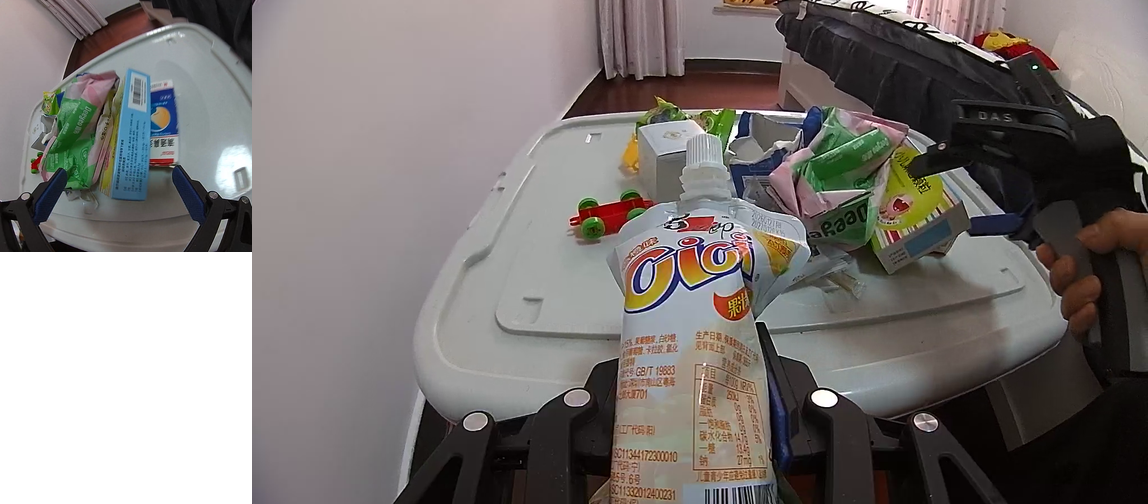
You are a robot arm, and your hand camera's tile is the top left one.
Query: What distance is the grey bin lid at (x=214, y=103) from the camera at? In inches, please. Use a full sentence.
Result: The camera sees the grey bin lid at (x=214, y=103) at a depth of 5.9 in.
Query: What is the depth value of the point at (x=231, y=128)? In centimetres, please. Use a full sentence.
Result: From where the picture was taken, the point at (x=231, y=128) is about 12.7 cm away.
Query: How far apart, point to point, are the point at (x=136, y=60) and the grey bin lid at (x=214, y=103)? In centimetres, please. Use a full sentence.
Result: The Euclidean distance from the point at (x=136, y=60) to the grey bin lid at (x=214, y=103) measures 18.1 cm.
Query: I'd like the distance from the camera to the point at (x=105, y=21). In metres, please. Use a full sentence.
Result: In camera coordinates, the point at (x=105, y=21) has a depth of 1.351 m.
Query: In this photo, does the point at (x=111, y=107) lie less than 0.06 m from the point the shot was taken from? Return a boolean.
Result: False
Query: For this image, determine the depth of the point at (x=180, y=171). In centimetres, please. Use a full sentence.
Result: The range from the camera to the point at (x=180, y=171) is 9.5 cm.
